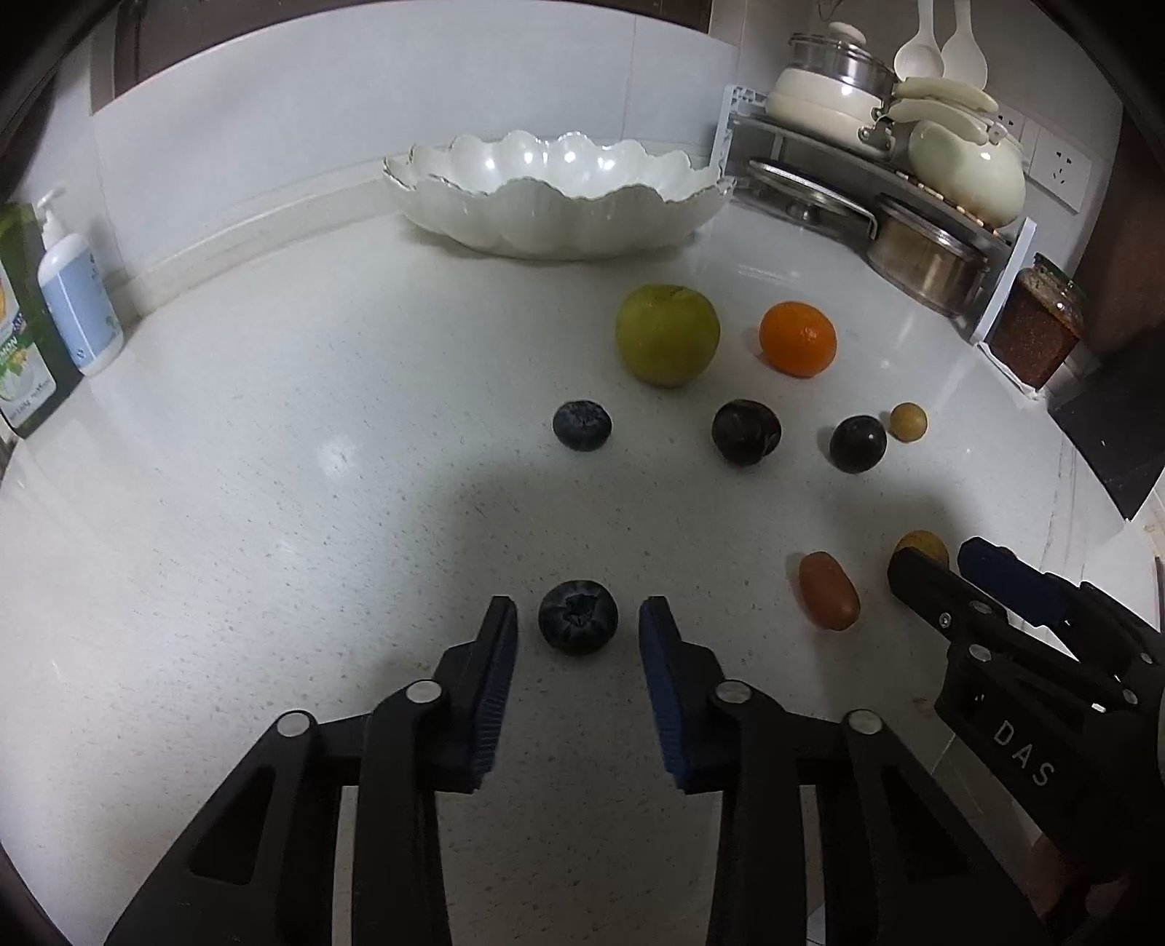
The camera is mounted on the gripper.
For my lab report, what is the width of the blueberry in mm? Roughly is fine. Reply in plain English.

My estimate is 23 mm.

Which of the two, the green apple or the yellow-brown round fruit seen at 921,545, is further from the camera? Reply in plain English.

The green apple, by depth.

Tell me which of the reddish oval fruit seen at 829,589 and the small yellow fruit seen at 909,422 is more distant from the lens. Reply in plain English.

The small yellow fruit lies farther out.

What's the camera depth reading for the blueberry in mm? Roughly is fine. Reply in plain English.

Depth: 168 mm.

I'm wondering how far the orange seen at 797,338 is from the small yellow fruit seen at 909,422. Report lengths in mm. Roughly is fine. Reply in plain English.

Estimated: 78 mm.

